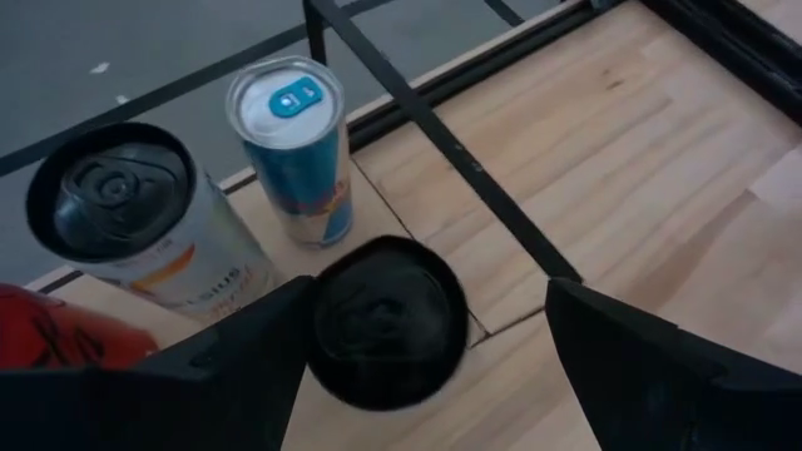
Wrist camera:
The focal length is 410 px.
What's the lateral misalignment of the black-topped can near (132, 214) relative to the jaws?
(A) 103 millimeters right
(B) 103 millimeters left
B

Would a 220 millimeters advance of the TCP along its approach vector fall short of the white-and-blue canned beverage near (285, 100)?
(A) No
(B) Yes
A

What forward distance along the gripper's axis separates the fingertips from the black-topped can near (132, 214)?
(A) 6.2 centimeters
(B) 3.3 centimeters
B

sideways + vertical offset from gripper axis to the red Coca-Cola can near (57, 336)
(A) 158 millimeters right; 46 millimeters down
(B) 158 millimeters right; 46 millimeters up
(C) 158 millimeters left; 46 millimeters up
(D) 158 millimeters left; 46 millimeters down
D

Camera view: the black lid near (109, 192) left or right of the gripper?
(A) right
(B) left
B

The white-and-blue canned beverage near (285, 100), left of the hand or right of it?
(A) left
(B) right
A

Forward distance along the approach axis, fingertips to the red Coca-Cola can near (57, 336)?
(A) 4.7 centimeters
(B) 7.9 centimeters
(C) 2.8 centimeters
A

